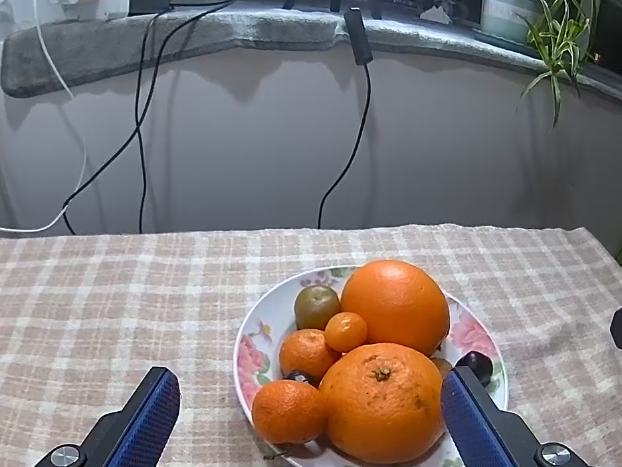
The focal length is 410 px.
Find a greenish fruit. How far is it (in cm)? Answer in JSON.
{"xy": [317, 305], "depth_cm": 26.9}
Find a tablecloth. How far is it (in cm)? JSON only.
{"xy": [53, 327], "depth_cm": 27.3}
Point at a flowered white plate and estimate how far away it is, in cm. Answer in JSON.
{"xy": [252, 354], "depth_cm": 25.0}
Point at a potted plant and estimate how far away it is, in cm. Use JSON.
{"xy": [525, 1], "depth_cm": 45.3}
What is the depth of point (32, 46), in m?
0.355
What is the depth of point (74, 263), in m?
0.330
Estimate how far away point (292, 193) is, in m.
0.559
